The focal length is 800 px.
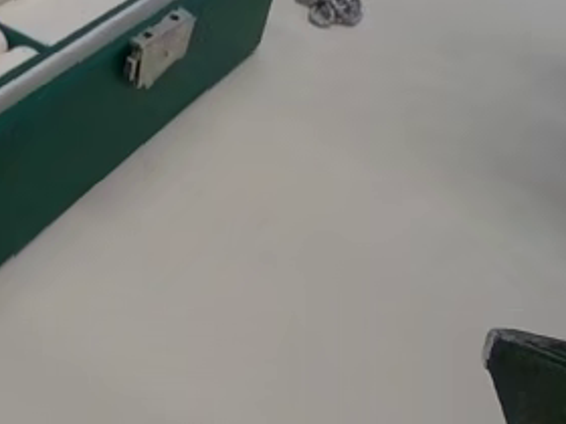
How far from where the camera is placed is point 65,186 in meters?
0.251

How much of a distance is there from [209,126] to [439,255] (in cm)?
10.3

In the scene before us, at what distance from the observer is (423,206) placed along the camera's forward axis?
0.324m

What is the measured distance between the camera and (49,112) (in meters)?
0.216

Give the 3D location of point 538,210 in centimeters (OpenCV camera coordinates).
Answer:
(10.1, 0.0, 34.1)

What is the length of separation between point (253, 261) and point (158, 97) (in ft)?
0.235

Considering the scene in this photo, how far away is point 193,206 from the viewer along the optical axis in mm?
288

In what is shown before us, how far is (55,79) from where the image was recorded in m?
0.219

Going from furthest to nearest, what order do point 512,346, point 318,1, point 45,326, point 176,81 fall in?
point 318,1 → point 176,81 → point 45,326 → point 512,346

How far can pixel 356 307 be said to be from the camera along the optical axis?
271 mm

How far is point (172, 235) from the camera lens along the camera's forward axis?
0.274 m

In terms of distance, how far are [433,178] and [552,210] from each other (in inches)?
1.94

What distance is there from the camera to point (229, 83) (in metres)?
0.355

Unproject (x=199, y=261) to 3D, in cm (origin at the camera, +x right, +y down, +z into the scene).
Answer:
(-2.9, 1.7, 26.7)

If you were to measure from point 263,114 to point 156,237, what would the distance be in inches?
3.80

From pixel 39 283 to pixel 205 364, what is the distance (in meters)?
0.057

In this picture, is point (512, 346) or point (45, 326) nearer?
point (512, 346)

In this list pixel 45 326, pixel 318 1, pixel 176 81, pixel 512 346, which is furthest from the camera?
pixel 318 1

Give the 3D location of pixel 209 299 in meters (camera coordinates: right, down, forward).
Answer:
(-0.024, 0.028, 0.255)

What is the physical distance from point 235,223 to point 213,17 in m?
0.082

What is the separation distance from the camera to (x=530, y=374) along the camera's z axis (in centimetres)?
9.6

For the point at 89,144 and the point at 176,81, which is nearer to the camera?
the point at 89,144

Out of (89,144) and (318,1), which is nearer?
(89,144)
